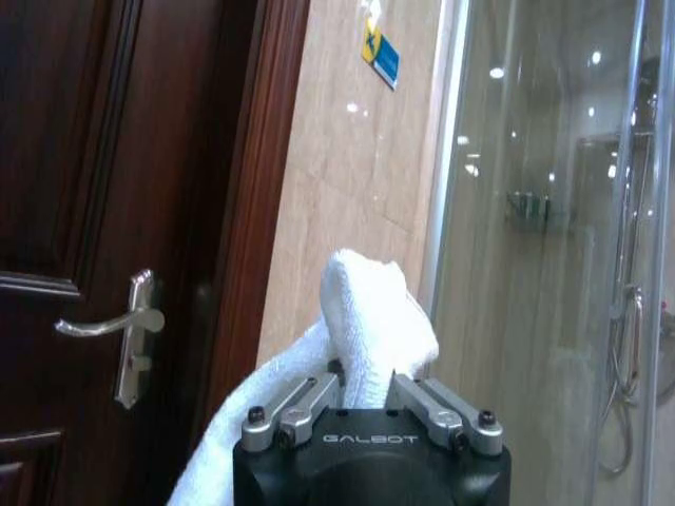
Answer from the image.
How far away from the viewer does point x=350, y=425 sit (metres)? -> 0.124 m
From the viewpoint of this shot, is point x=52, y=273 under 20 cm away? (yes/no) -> no
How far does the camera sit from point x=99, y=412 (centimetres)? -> 46.9 cm
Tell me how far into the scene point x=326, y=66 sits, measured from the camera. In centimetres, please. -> 60.6 cm
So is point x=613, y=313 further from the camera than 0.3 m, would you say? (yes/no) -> yes
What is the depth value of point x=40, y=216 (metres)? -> 0.412 m
